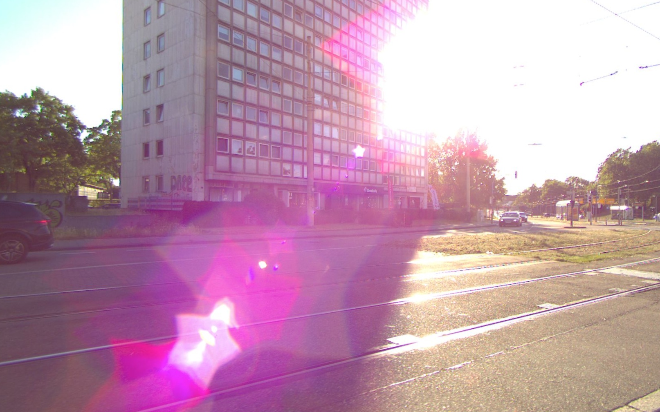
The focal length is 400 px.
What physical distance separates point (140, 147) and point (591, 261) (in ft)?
117

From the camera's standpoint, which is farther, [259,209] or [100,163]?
[100,163]

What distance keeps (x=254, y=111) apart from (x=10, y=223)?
26.1 meters

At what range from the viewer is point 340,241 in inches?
683

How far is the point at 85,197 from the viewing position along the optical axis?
86.0 ft

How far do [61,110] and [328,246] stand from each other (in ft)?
132

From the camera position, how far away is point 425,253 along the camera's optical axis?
12.6 m

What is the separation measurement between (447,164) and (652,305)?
2629 inches

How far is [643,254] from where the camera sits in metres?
12.5

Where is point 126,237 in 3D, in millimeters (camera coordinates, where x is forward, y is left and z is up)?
(16241, 8280, -1224)

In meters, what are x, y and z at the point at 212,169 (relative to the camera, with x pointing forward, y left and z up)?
(31.91, 9.37, 2.82)

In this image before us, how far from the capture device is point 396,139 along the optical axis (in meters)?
53.9

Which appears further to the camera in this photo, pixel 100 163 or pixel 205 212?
pixel 100 163

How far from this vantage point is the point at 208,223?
23.1m

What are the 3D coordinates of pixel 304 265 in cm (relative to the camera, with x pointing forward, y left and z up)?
(979, 62, -138)

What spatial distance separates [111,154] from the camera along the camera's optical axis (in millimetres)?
42492

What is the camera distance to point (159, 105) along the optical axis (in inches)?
1358

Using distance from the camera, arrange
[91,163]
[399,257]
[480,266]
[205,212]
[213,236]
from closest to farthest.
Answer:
[480,266], [399,257], [213,236], [205,212], [91,163]

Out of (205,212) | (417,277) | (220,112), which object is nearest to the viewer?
(417,277)

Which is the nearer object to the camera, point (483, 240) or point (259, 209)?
point (483, 240)

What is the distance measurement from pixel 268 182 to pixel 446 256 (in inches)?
1121

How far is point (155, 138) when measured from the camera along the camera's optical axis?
34.8 metres

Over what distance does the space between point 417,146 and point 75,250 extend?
51209 millimetres
